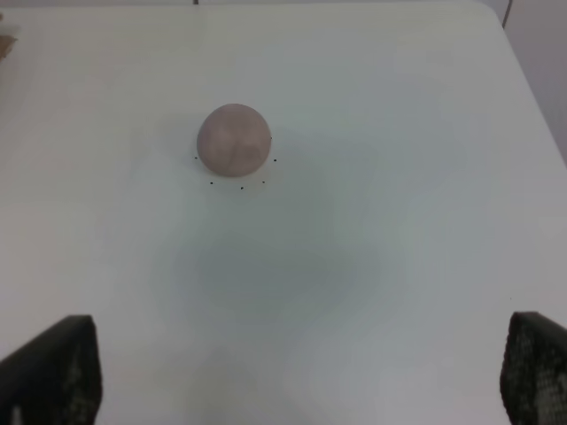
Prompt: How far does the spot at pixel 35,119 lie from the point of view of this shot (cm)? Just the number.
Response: 56.7

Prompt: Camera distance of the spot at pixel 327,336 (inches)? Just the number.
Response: 15.6

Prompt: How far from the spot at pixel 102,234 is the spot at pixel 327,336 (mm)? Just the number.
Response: 214

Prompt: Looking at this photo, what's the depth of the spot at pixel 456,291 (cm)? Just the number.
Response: 41.8

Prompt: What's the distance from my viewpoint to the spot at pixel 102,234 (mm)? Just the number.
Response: 465

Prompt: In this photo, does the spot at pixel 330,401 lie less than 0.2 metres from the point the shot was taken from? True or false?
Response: false

